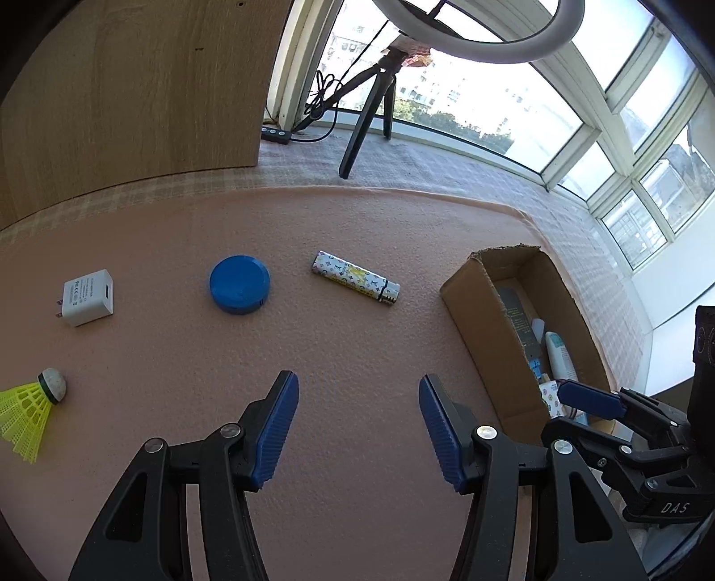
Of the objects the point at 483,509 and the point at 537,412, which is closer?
the point at 483,509

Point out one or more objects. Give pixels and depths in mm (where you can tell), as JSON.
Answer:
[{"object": "black tripod", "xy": [371, 103], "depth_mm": 285}, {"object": "yellow shuttlecock", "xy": [31, 409]}, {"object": "wooden panel", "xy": [134, 90]}, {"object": "white charger", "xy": [87, 297]}, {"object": "cardboard box", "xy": [469, 309], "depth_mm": 246}, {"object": "patterned lighter", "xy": [355, 277], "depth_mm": 243}]

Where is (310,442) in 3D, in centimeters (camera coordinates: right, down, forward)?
(-3.4, 9.5, 17.3)

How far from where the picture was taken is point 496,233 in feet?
1.319

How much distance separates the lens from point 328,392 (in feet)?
0.641

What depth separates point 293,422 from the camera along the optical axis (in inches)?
6.94

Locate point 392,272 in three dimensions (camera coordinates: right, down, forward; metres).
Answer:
(0.034, -0.033, 0.275)

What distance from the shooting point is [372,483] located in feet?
0.559

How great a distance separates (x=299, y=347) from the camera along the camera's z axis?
0.674 feet

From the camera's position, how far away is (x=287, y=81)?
0.291m

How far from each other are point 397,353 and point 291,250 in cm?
13.3

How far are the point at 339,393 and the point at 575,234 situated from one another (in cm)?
89.3

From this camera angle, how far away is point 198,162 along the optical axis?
251mm

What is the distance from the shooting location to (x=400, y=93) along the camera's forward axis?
0.416m

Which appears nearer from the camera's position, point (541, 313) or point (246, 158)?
point (246, 158)

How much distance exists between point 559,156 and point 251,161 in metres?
0.971

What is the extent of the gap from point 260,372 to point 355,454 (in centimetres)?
9.0
